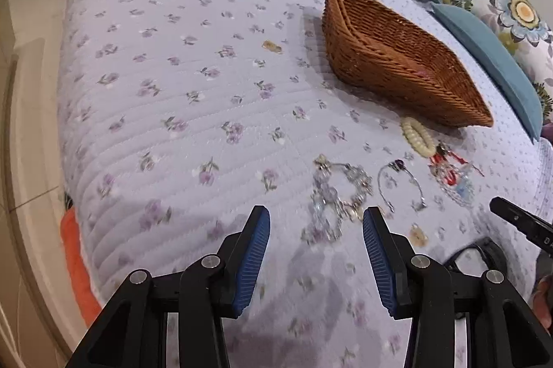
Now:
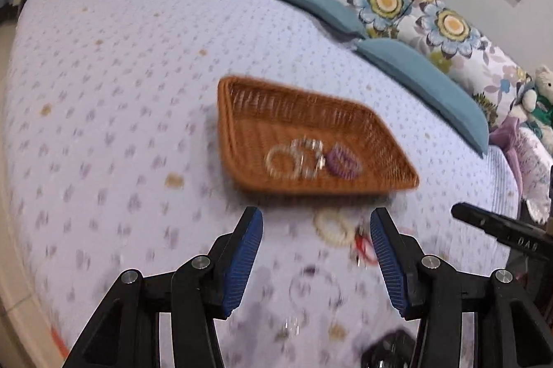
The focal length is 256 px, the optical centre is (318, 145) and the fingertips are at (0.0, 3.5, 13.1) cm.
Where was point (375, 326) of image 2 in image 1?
[449, 243]
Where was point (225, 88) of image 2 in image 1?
out of view
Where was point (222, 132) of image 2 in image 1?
[331, 13]
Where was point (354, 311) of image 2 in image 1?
[433, 221]
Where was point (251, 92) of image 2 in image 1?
out of view
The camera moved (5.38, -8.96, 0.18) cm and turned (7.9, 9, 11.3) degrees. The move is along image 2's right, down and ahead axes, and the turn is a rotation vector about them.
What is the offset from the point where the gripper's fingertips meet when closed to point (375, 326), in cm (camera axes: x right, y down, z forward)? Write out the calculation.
In image 1: (449, 243)
Lens distortion: too large to triangulate
Depth ≈ 21.9 cm
Right of the camera ≈ 6.1 cm
Down from the camera ≈ 19.3 cm
From the fingertips = (right, down, depth) - fingertips = (6.1, 19.3, 21.9) - (0.0, 3.5, 13.1) = (6.1, 15.8, 8.8) cm
Between the fingers? no
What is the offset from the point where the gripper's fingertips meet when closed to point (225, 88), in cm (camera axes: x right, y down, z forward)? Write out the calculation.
In image 1: out of view, so can't triangulate
Depth ≈ 30.4 cm
Right of the camera ≈ -11.8 cm
Down from the camera ≈ -7.2 cm
From the fingertips = (right, down, depth) - fingertips = (-11.8, -7.2, 30.4) - (0.0, 3.5, 13.1) = (-11.8, -10.7, 17.3) cm
Between the fingers? no
